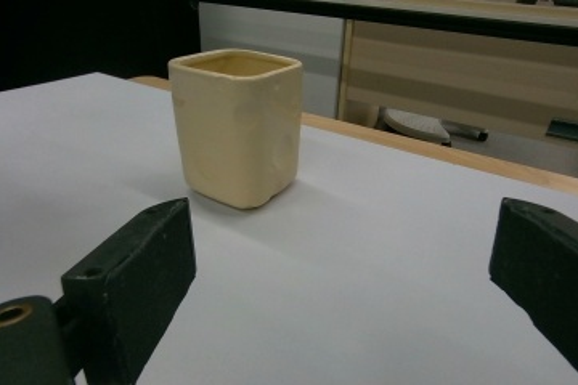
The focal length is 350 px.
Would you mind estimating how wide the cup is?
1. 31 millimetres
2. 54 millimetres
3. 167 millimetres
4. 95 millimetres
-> 4
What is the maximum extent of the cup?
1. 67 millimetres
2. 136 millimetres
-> 2
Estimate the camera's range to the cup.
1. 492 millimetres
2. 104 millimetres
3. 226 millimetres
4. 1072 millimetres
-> 3
